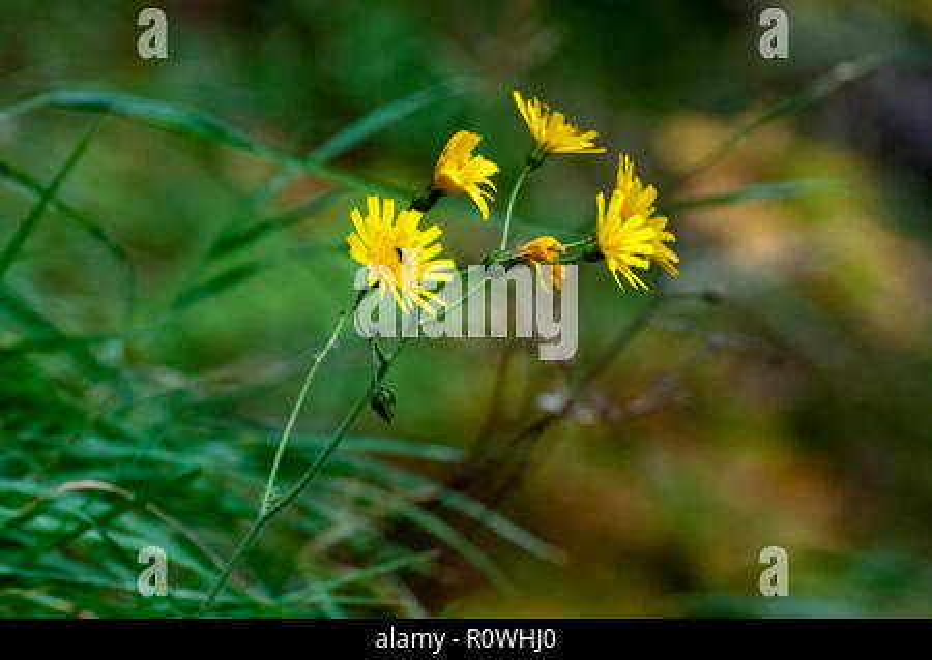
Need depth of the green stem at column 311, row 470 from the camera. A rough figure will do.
31 cm.
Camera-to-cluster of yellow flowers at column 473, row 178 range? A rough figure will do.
31 cm.
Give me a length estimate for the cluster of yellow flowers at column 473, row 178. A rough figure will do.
7 cm.
